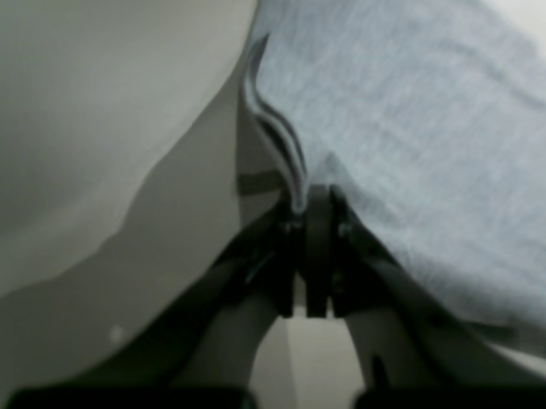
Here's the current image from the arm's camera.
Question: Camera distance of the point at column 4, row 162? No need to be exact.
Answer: 6 inches.

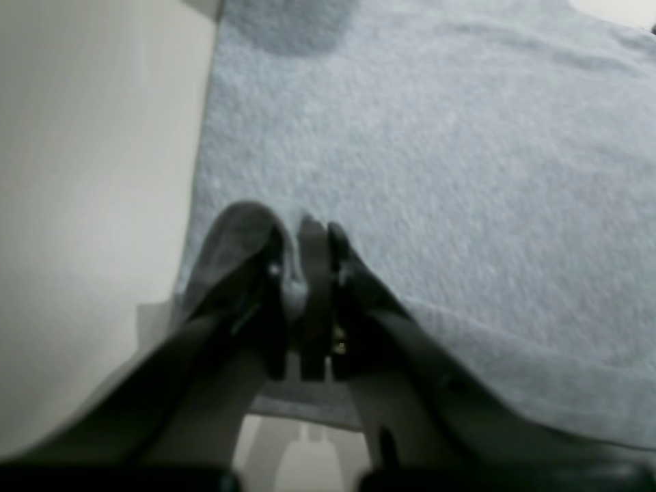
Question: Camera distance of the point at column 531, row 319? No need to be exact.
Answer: 9 inches.

